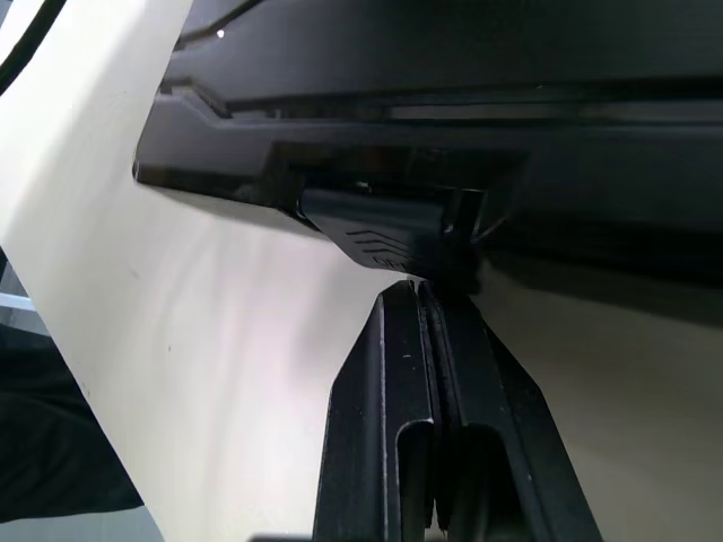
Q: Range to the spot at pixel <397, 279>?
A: about 91 mm
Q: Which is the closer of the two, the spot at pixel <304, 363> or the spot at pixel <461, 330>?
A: the spot at pixel <461, 330>
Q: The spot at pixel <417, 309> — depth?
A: about 73 mm
